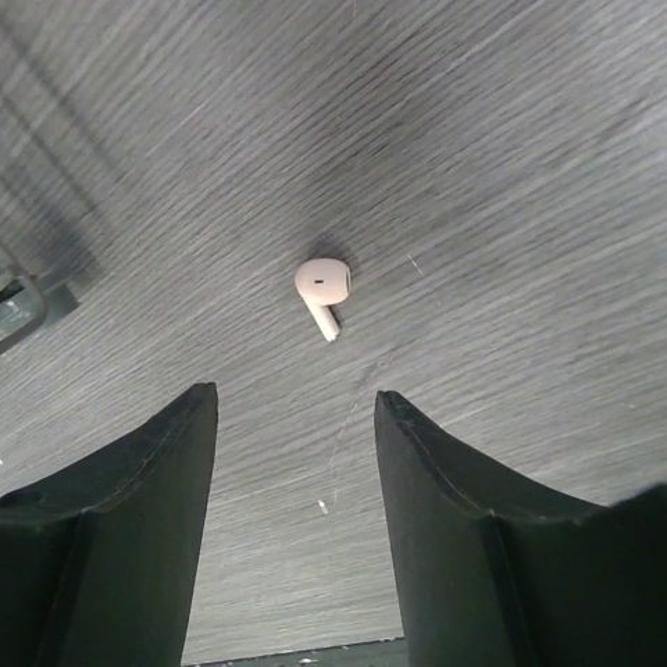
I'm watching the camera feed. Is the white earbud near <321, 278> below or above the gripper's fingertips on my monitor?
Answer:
above
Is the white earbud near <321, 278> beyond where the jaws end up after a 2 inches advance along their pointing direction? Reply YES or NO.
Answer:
NO
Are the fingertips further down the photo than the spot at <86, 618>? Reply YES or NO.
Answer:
NO
